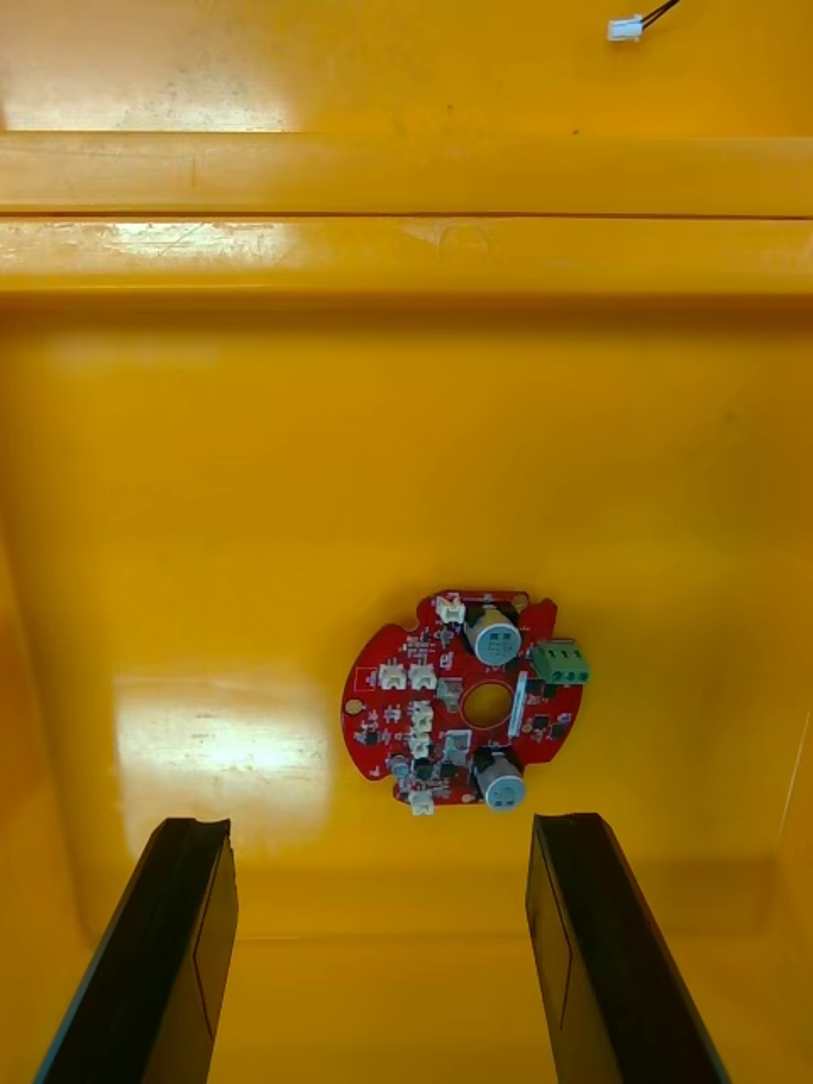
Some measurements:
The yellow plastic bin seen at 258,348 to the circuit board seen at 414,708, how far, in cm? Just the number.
13.4

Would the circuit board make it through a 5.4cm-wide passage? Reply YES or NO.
NO

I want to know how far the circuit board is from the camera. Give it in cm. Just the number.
23.7

